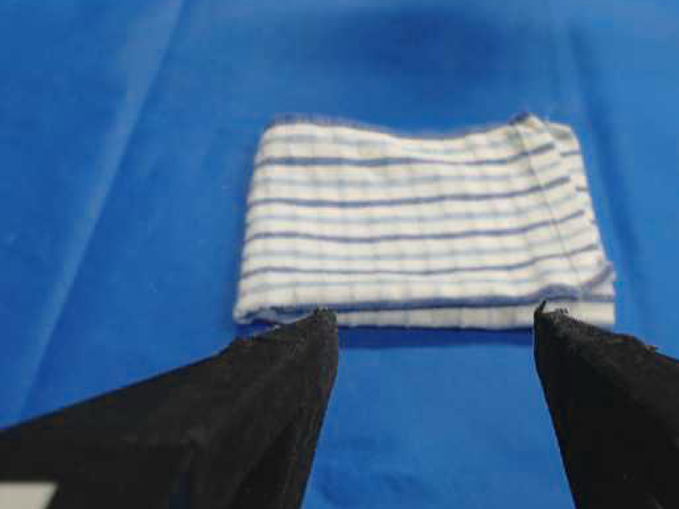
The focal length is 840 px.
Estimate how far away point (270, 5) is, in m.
0.606
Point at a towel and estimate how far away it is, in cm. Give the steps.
Pixel: (423, 225)
Edge pixels: (246, 222), (596, 222)
Apparent span = 596 - 246 = 350 px
Real span ≈ 18.3 cm
Depth = focal length * real span / apparent span = 840 * 18.3 / 350 = 43.9 cm
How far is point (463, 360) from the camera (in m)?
0.397
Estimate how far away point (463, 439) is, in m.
0.368
